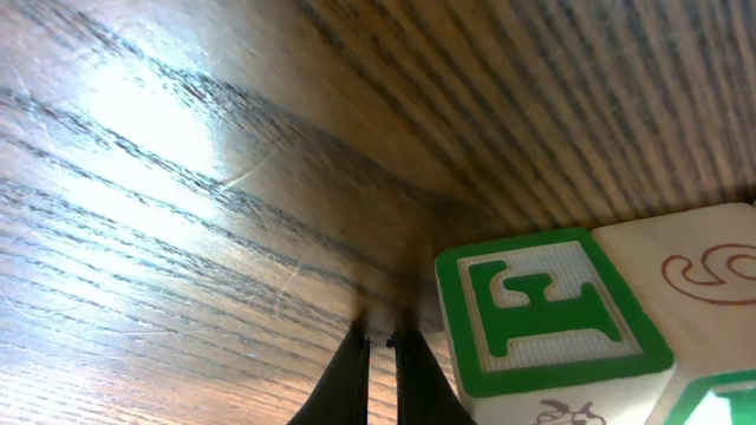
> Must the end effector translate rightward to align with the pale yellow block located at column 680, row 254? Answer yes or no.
Yes
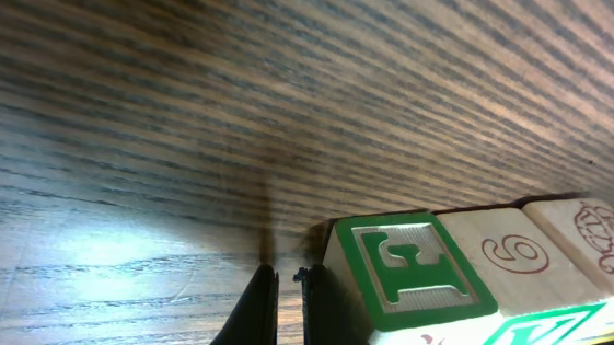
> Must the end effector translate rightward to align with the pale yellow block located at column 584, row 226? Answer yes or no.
Yes
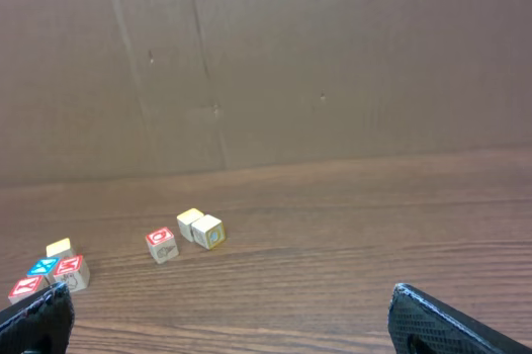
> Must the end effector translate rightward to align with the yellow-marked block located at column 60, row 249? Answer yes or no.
No
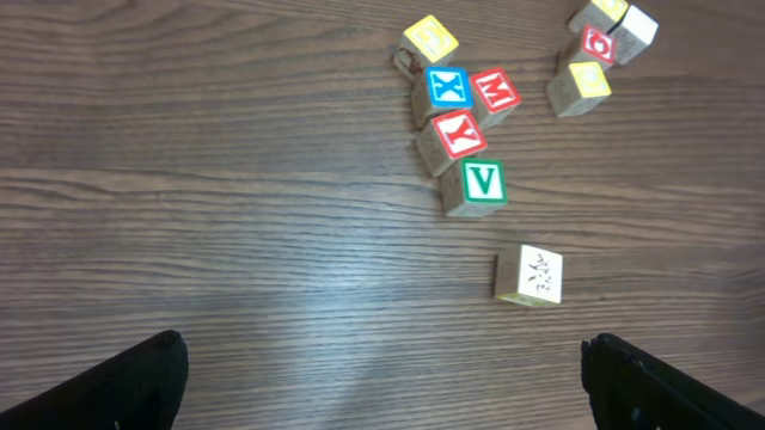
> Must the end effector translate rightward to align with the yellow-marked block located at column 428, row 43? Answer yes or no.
Yes
